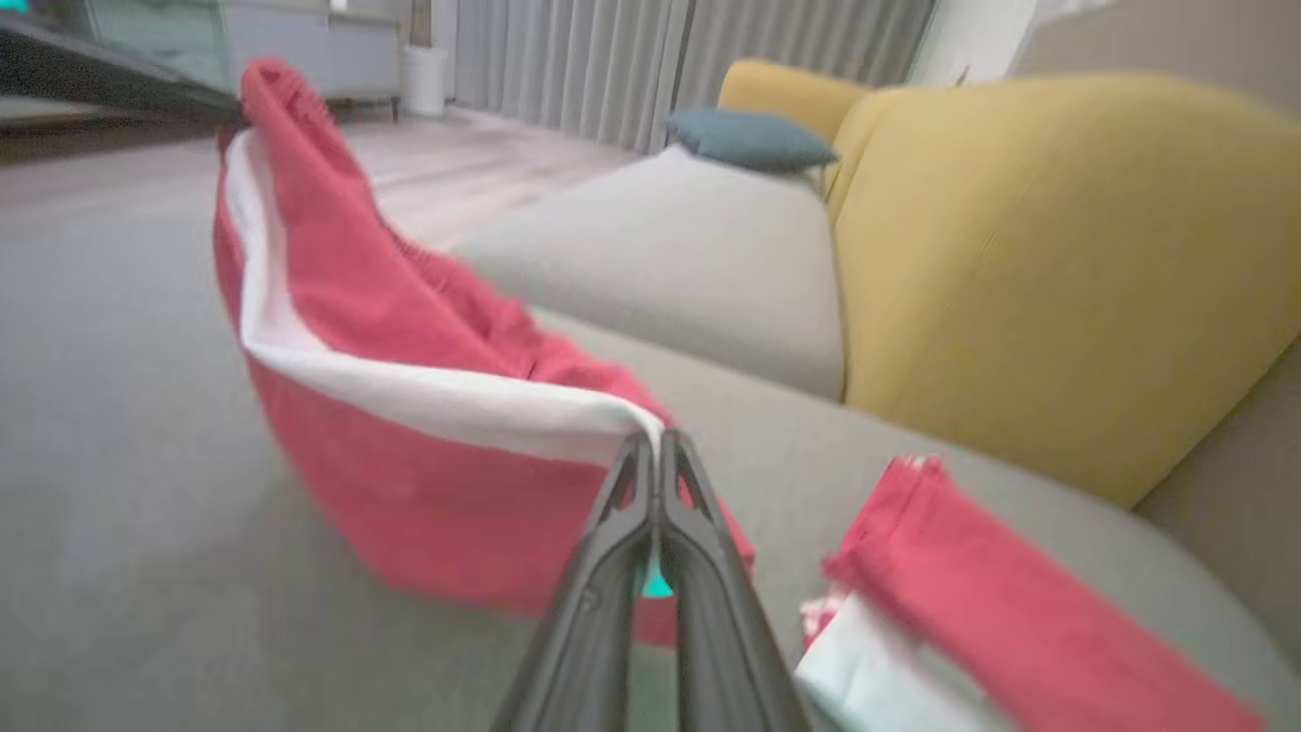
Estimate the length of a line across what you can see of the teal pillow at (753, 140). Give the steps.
Actual span ≈ 57.0 cm
Edge pixels: (667, 126), (836, 154)
Span in pixels = √((836 - 667)² + (154 - 126)²) = 171 px
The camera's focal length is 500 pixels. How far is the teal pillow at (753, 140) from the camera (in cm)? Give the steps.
Distance = focal length · actual span / span in pixels = 500 · 57.0 / 171 = 166.7 cm
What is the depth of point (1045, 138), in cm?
41.4
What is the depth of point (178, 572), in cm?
20.1
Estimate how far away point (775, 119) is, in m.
1.711
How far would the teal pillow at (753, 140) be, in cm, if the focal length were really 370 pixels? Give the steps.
Distance = focal length · actual span / span in pixels = 370 · 57.0 / 171 = 123.3 cm
